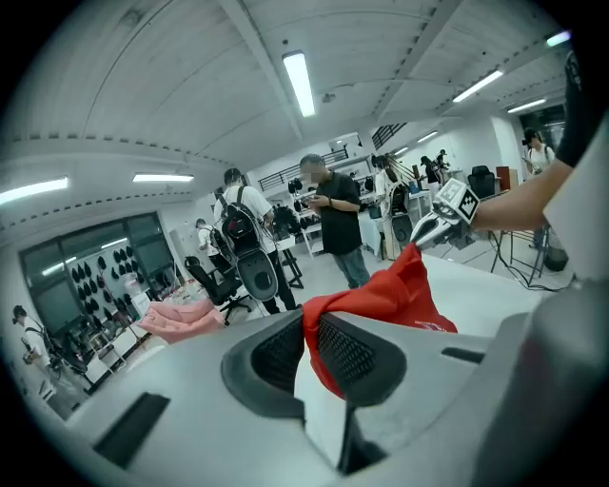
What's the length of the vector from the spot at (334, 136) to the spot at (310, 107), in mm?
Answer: approx 1784 mm
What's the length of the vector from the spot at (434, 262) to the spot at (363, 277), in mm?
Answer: approx 815 mm
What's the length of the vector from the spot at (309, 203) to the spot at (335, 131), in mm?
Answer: approx 3076 mm
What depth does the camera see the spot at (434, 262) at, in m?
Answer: The camera is 0.55 m from the spot at (434, 262).
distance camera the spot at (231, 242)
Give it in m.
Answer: The camera is 1.18 m from the spot at (231, 242).
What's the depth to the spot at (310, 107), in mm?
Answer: It's 1579 mm away.
